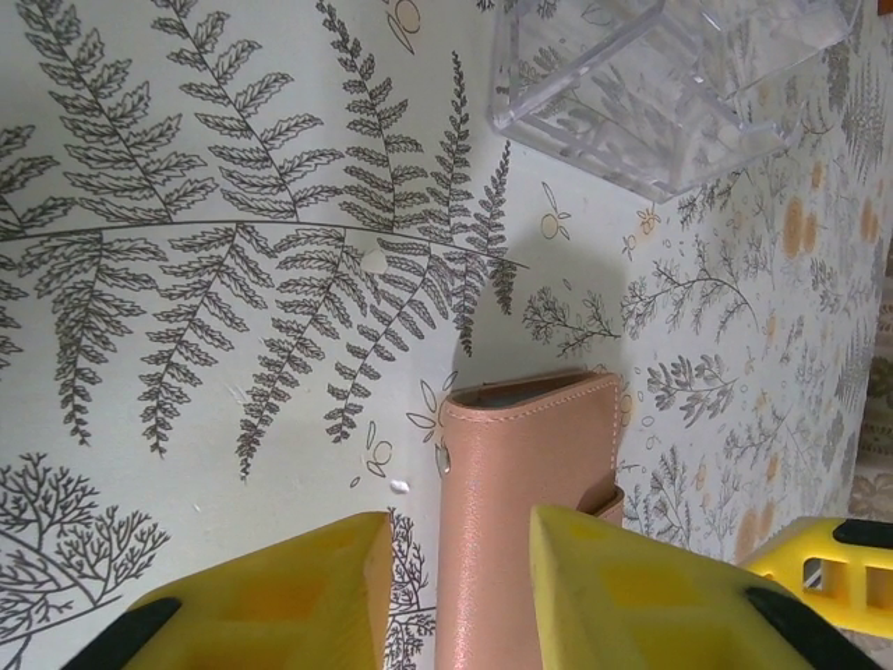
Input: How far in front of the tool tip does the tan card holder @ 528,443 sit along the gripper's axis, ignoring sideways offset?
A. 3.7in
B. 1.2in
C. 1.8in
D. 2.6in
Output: C
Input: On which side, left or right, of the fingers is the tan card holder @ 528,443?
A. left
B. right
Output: B
